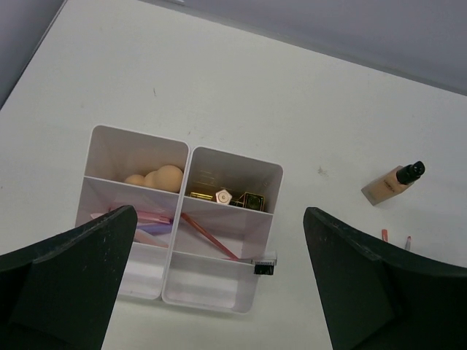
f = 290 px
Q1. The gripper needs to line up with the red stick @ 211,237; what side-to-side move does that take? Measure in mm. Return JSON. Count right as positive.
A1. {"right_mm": -18}

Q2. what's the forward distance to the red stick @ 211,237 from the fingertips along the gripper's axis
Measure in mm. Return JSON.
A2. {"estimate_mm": 87}

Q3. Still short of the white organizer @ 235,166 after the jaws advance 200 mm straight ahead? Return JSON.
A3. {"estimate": false}

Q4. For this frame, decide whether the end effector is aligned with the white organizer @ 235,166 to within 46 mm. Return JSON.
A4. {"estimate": false}

